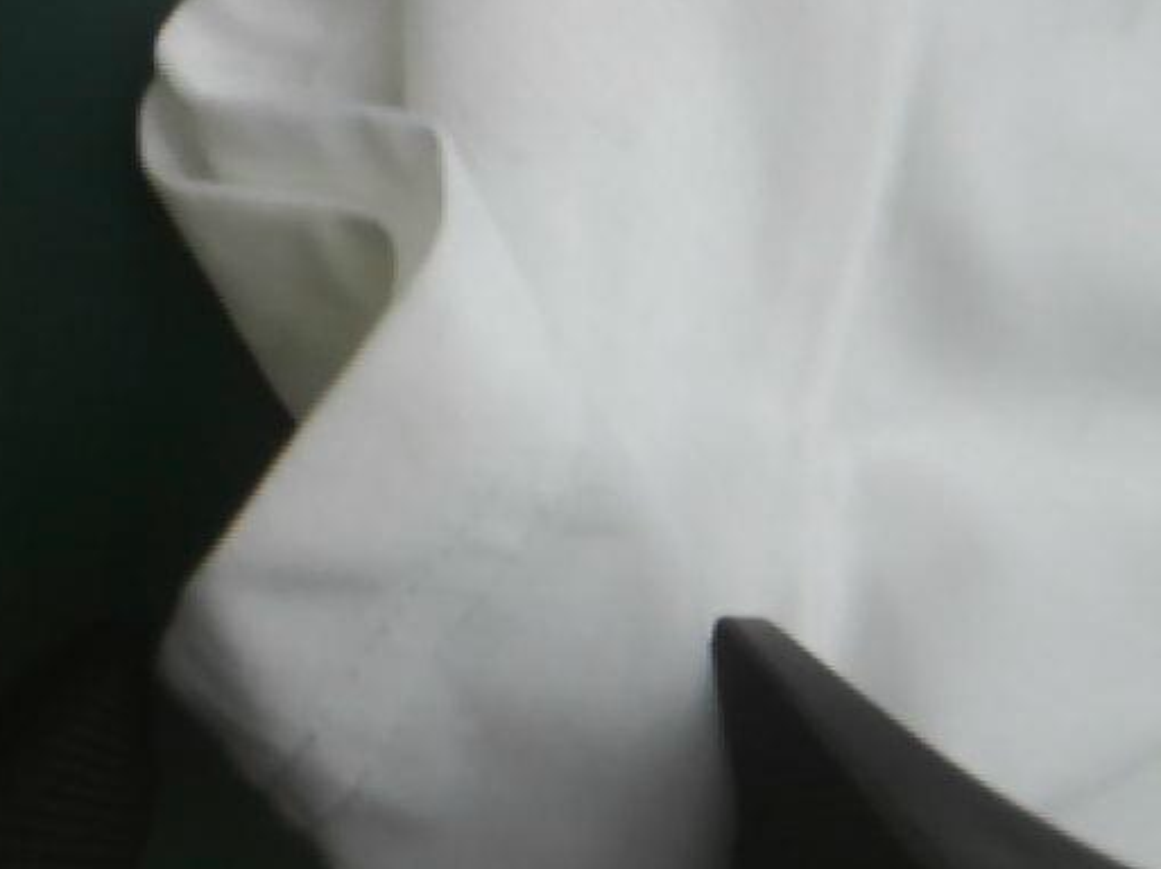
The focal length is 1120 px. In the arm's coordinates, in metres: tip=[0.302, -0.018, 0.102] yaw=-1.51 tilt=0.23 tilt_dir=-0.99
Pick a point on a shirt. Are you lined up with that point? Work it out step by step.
Shirt: at (460, 594)
Going straight down, the gripper lands at: (442, 697)
Offset right in the image ≈ -0.002 m
Offset up in the image ≈ 0.020 m
Image right, in the arm's axes = (cos(yaw), sin(yaw)) = (cos(-1.51), sin(-1.51)) = (0.061, -0.998)
Image up, in the arm's axes = (-sin(yaw), cos(yaw)) = (0.998, 0.061)
Move = offset right * image right + offset up * image up = -0.002 * (0.061, -0.998) + 0.020 * (0.998, 0.061) = (0.020, 0.003) m
New position = tip + move = (0.302, -0.018) + (0.020, 0.003) = (0.322, -0.015) m
Distance to move = sqrt(0.020^2 + 0.003^2) = 0.02022 m
Lined up (within 0.02 m)? 0.02022 >= 0.02, so no
